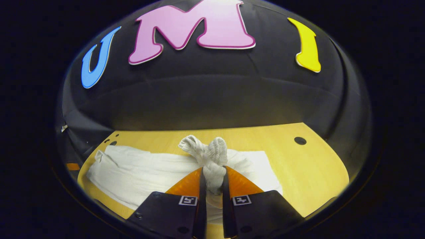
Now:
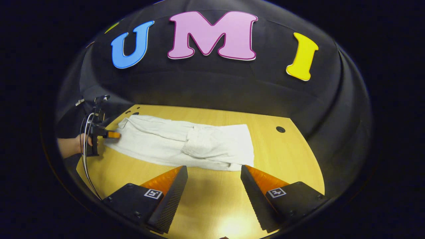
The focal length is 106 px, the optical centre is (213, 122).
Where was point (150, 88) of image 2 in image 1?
[121, 109]
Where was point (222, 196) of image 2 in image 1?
out of view
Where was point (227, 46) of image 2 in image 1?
[210, 33]
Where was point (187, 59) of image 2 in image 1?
[155, 61]
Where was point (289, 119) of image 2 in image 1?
[303, 124]
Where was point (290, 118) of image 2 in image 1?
[303, 122]
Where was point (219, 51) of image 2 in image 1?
[200, 40]
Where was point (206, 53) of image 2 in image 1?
[180, 47]
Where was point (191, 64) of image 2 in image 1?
[163, 68]
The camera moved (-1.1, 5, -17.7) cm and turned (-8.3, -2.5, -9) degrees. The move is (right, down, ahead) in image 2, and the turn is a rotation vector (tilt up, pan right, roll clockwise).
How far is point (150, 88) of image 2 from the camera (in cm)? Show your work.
In image 1: (121, 109)
Lens distortion: too large to triangulate
Depth ≈ 52.9 cm
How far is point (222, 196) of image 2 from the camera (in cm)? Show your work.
In image 1: out of view, so can't triangulate
Depth ≈ 22.7 cm
